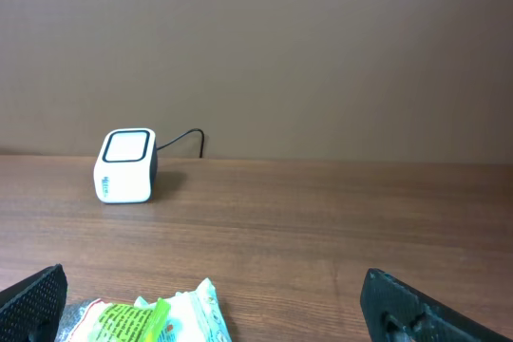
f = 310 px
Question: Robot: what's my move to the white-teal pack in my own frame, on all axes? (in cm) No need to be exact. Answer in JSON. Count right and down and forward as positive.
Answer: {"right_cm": -2, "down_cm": 15, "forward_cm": 11}

